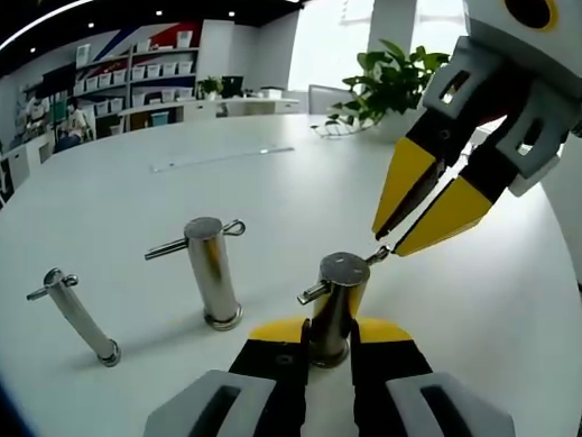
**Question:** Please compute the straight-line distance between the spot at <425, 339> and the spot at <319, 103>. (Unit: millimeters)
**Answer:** Around 1652 millimeters, point to point.

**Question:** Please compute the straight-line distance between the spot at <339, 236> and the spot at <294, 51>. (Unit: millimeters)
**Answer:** Around 4739 millimeters, point to point.

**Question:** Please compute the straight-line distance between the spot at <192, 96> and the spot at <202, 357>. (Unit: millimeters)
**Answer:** Around 5273 millimeters, point to point.

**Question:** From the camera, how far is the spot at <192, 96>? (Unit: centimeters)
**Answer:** I'd estimate 420.2 centimeters.

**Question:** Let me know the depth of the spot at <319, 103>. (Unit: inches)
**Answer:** Roughly 59.7 inches.

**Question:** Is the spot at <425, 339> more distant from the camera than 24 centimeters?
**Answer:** No

